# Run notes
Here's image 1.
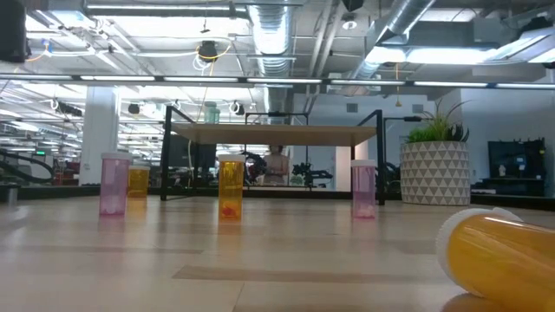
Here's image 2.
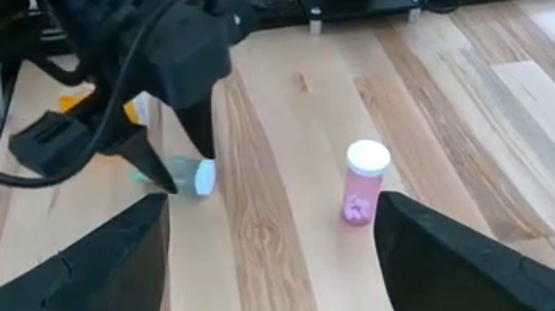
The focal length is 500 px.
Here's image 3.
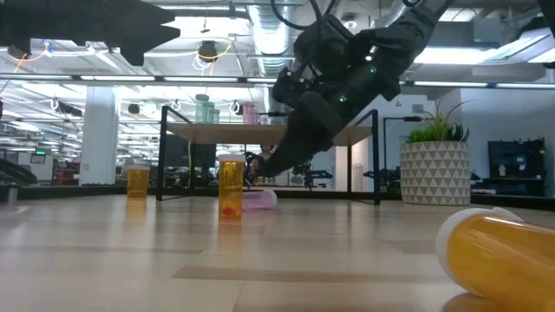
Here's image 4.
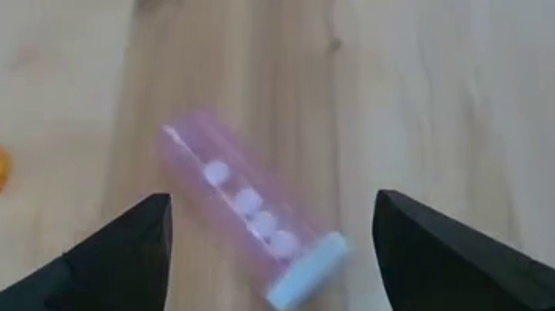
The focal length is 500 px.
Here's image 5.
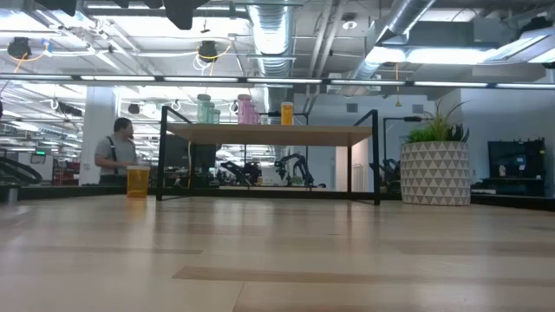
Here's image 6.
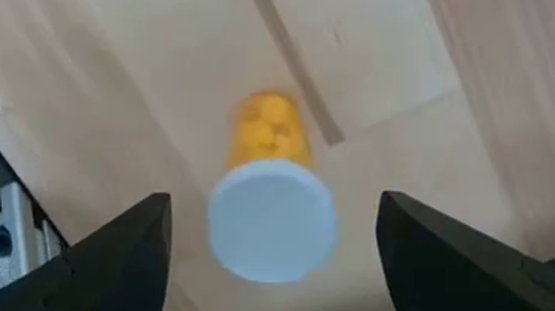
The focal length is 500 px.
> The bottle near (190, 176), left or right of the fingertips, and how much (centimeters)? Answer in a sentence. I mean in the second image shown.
My estimate is 4.1 cm left.
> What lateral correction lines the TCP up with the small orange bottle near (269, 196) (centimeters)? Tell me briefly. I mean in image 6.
For the small orange bottle near (269, 196): 0.3 cm left.
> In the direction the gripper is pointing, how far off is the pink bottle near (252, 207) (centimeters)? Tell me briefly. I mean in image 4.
Estimated 4.5 cm.
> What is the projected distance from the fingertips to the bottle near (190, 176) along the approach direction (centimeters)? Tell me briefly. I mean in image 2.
Around 25.5 cm to go.
